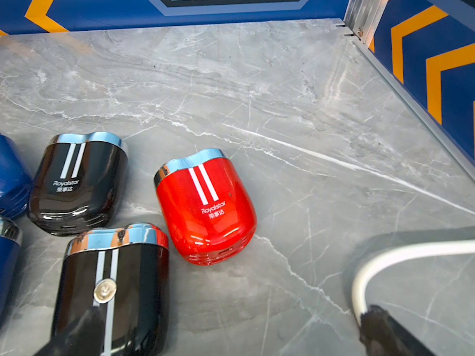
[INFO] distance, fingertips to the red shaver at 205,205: 0.072 m
